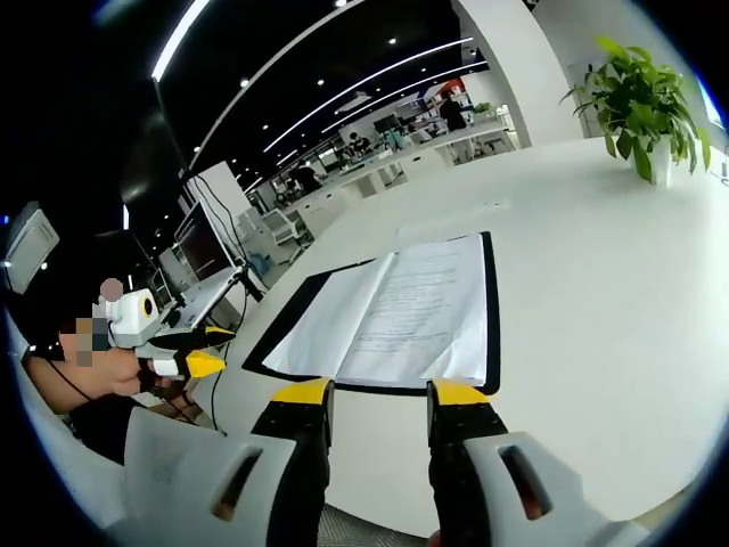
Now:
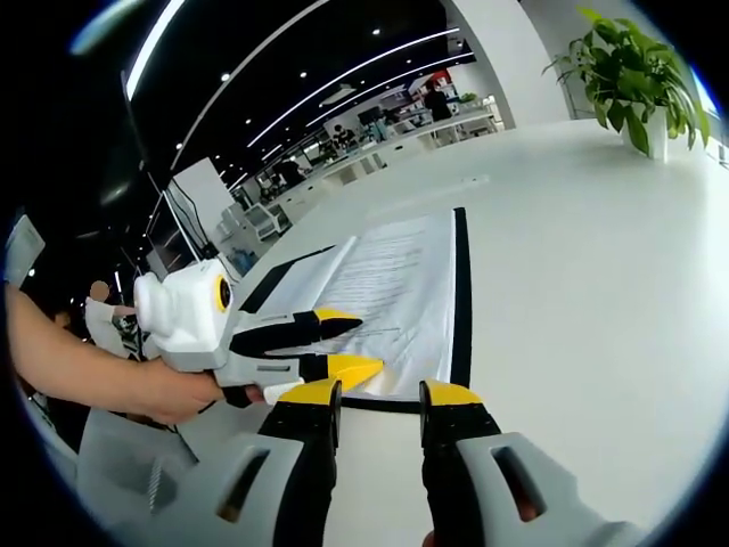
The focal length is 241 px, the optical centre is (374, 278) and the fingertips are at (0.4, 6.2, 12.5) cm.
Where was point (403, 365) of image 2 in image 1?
[447, 365]
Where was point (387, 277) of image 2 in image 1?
[428, 291]
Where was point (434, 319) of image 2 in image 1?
[473, 327]
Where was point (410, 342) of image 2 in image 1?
[453, 346]
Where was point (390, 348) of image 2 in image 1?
[438, 349]
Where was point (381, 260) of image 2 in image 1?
[420, 276]
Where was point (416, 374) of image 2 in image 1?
[456, 373]
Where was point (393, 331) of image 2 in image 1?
[440, 335]
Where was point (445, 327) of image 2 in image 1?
[482, 334]
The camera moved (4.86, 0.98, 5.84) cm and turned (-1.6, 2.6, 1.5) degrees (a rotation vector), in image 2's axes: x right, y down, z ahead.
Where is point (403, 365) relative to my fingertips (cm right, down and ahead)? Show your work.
Match in image 1: (447, 365)
Lens distortion: too large to triangulate
Depth ≈ 17.9 cm
Right of the camera ≈ 2.3 cm
Down from the camera ≈ 6.7 cm
Offset = (right, down, depth) − fingertips = (2.3, 6.7, 17.9) − (0.4, 6.2, 12.5) = (1.9, 0.5, 5.4) cm
Between the fingers? no
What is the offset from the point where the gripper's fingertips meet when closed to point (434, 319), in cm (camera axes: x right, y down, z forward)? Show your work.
Match in image 1: (473, 327)
Lens distortion: too large to triangulate
Depth ≈ 19.9 cm
Right of the camera ≈ 5.2 cm
Down from the camera ≈ 3.5 cm
Offset = (right, down, depth) − fingertips = (5.2, 3.5, 19.9) − (0.4, 6.2, 12.5) = (4.8, -2.7, 7.4) cm
Between the fingers? no
